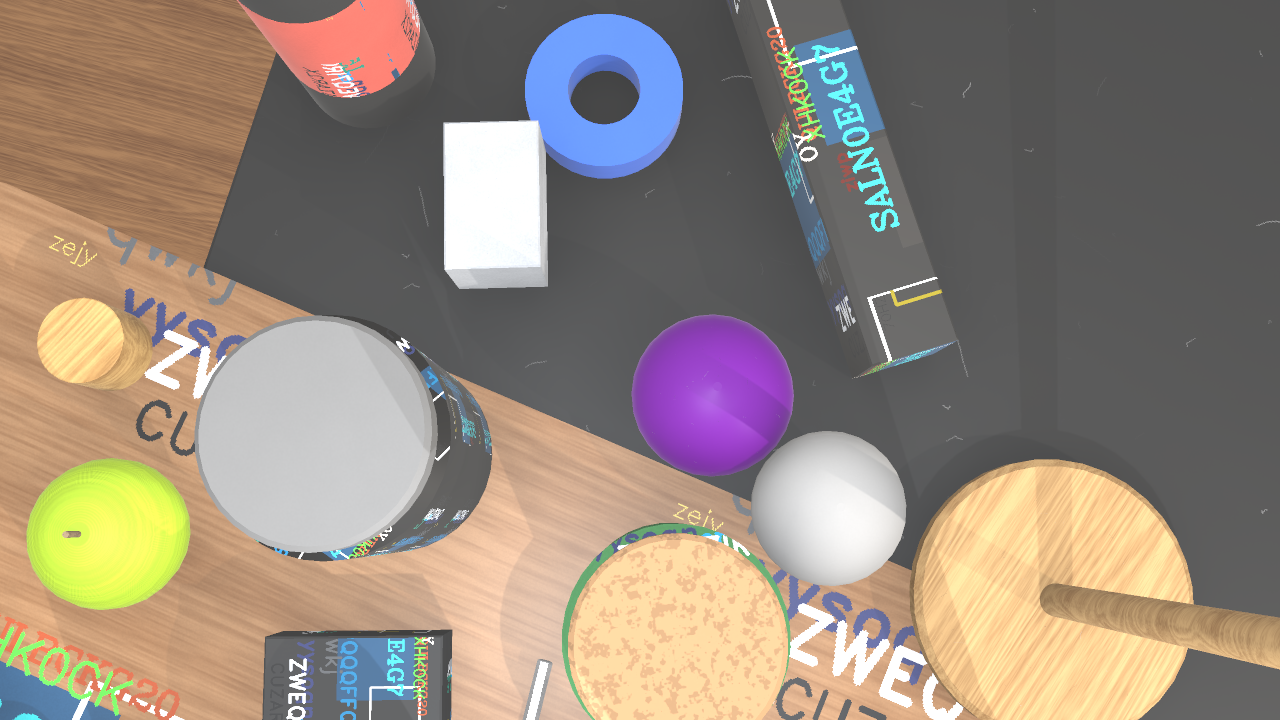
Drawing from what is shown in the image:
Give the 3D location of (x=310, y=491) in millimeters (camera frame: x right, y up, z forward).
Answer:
(-105, -42, 377)

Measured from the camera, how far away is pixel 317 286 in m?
0.530

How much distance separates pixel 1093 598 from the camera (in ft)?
1.449

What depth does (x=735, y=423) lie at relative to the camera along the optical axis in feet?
1.507

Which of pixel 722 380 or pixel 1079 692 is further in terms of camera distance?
pixel 1079 692

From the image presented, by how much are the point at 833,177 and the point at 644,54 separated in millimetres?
103

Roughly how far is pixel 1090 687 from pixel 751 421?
0.184 meters

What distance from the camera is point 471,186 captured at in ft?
1.613

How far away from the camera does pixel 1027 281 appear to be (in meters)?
0.531

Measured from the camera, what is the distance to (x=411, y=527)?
0.399 metres

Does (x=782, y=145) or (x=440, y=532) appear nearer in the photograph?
(x=440, y=532)

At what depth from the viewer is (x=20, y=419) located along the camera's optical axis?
1.704ft

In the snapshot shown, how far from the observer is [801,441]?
1.561 ft

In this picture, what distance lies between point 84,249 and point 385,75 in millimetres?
163

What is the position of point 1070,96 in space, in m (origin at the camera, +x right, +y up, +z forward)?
(0.197, 0.120, 0.543)

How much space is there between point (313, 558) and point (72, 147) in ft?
4.273
